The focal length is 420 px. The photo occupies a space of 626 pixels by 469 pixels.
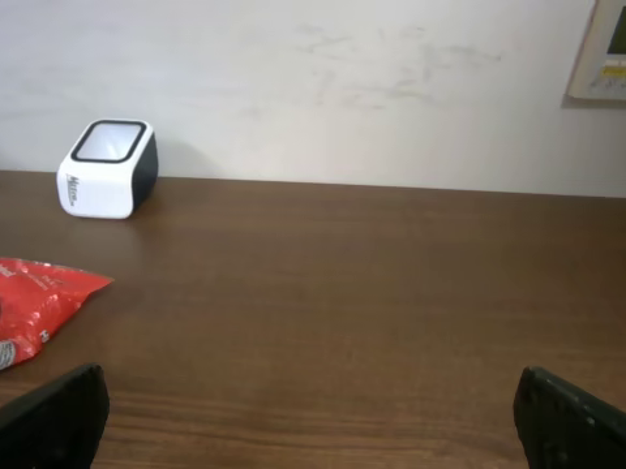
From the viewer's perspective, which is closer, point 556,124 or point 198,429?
point 198,429

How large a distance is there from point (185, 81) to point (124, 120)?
0.318ft

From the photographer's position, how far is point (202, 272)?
42.1cm

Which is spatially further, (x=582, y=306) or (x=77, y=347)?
(x=582, y=306)

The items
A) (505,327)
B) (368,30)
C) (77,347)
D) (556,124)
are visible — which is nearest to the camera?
(77,347)

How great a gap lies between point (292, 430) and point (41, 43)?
57.8 centimetres

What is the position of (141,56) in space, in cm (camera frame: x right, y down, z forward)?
(-22.7, -23.5, 55.2)

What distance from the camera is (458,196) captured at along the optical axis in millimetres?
615

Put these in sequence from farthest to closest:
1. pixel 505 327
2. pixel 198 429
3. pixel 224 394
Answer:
1. pixel 505 327
2. pixel 224 394
3. pixel 198 429

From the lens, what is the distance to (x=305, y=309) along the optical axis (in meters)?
0.380

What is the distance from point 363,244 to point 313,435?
0.815 ft

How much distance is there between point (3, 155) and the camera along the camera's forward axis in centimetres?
61.9

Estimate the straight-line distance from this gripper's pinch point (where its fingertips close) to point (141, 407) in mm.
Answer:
236

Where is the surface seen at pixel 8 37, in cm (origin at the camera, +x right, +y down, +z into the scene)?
(-39.7, -25.8, 54.2)

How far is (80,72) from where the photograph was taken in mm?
562

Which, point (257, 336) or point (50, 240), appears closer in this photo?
point (257, 336)

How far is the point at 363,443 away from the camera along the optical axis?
0.268 m

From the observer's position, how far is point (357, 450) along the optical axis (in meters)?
0.264

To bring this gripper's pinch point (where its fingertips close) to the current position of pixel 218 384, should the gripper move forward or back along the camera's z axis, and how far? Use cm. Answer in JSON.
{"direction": "forward", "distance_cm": 20.8}

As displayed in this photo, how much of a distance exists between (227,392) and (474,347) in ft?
0.658

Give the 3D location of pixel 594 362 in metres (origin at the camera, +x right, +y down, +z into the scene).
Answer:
(0.226, 0.103, 0.340)

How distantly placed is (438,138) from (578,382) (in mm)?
379

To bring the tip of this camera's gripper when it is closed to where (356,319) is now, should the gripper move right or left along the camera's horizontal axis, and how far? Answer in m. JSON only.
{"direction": "right", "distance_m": 0.039}

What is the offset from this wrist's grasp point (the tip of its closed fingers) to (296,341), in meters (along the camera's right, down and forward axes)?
(-0.012, 0.053, 0.248)

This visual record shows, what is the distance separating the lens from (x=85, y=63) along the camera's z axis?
1.824 feet

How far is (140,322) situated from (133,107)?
0.356 m

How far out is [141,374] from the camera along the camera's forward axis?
30.7cm
